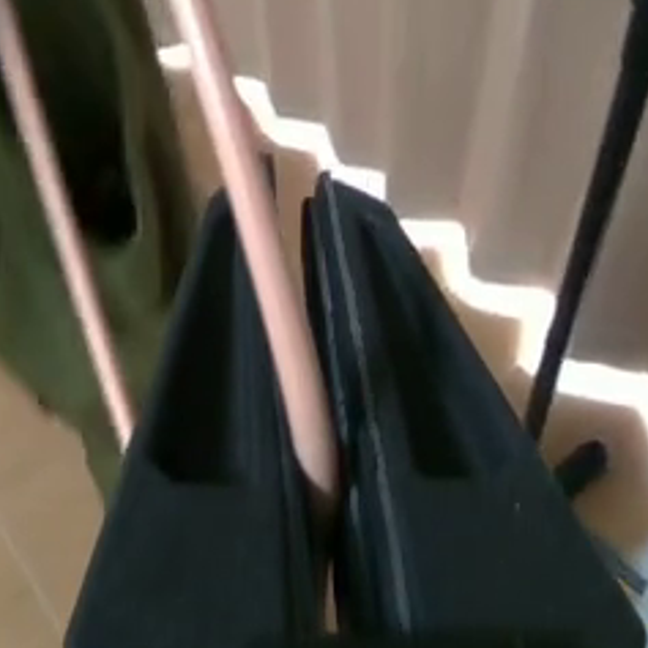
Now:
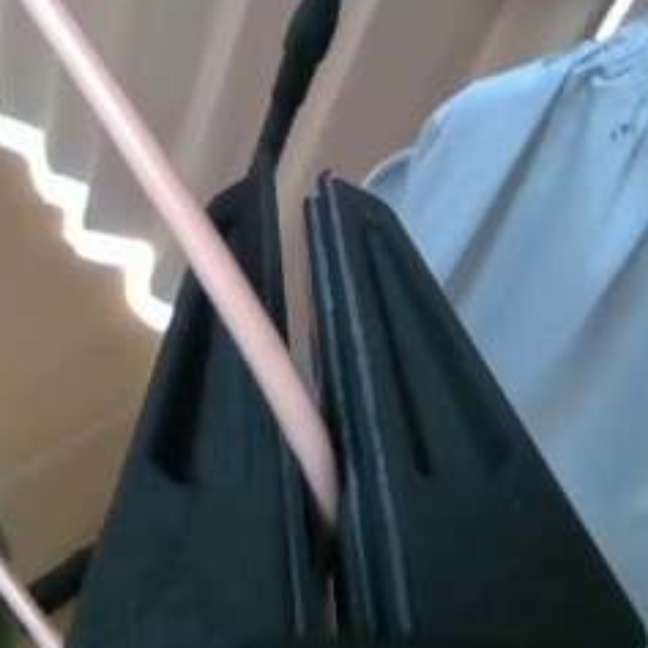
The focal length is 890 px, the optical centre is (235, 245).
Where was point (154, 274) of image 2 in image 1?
[471, 253]
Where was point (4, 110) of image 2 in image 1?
[281, 113]
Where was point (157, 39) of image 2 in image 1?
[439, 14]
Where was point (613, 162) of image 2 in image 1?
out of view
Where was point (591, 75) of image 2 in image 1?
out of view
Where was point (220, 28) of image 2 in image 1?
out of view
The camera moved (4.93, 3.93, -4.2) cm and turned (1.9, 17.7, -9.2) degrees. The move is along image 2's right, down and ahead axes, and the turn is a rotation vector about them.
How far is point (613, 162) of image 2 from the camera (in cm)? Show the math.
Match in image 1: out of view, so can't triangulate
Depth by eye ≈ 38.7 cm
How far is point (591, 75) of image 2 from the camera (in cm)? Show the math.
Match in image 1: out of view, so can't triangulate
Depth by eye ≈ 37.2 cm
